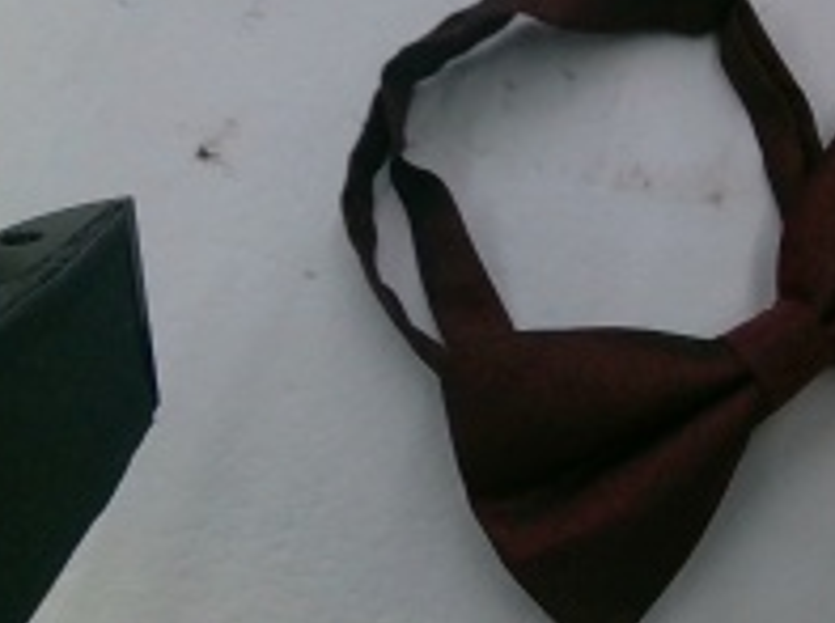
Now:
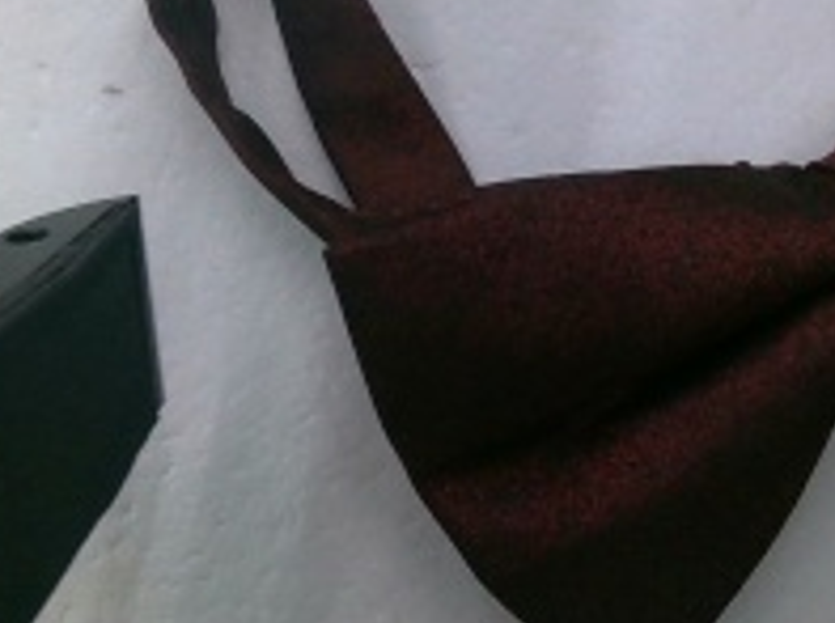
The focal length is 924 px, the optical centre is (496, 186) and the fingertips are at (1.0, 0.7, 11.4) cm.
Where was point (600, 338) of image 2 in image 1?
[581, 416]
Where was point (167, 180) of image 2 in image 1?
[336, 329]
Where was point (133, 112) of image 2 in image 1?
[321, 287]
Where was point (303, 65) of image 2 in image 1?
[425, 267]
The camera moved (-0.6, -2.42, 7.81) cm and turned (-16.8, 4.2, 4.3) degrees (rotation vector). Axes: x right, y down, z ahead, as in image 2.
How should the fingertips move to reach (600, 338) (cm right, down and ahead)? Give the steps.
Same point in image 1: (581, 416)
Lens distortion: small
Corrected for the turn = (581, 416) rotated by (16.8, -4.2, -4.3) degrees = (518, 136)
Disparity in y = 136 - 338 = -202 px
Pixels from centre = 136 - 186 = -50 px
Depth = (focal length * move down - pixels from centre * move ahead) / disparity = (924 * (-2.42) - (-50) * 7.81) / (-202) = (-2236.08 - (-390.5)) / (-202) = -1845.58 / (-202) = 9.1 cm
Right of the camera = (x - centre x) * depth / focal length = (600 - 496) * 9.1 / 924 = 1.0 cm
Down from the camera = (y - centre y) * depth / focal length = (338 - 186) * 9.1 / 924 = 1.5 cm
Offset = (right, down, depth) - fingertips = (1.0, 1.5, 9.1) - (1.0, 0.7, 11.4) = (0.0, 0.8, -2.3) cm
Between the fingers? yes
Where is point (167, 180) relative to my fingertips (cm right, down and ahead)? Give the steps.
Same point in image 1: (336, 329)
Lens distortion: small
Corrected for the turn = (336, 329) rotated by (16.8, -4.2, -4.3) degrees = (267, 71)
Disparity in y = 71 - 180 = -109 px
Pixels from centre = 71 - 186 = -115 px
Depth = (focal length * move down - pixels from centre * move ahead) / disparity = (924 * (-2.42) - (-115) * 7.81) / (-109) = (-2236.08 - (-898.15)) / (-109) = -1337.93 / (-109) = 12.3 cm
Right of the camera = (x - centre x) * depth / focal length = (167 - 496) * 12.3 / 924 = -4.4 cm
Down from the camera = (y - centre y) * depth / focal length = (180 - 186) * 12.3 / 924 = -0.1 cm
Offset = (right, down, depth) - fingertips = (-4.4, -0.1, 12.3) - (1.0, 0.7, 11.4) = (-5.4, -0.8, 0.9) cm
Between the fingers? no
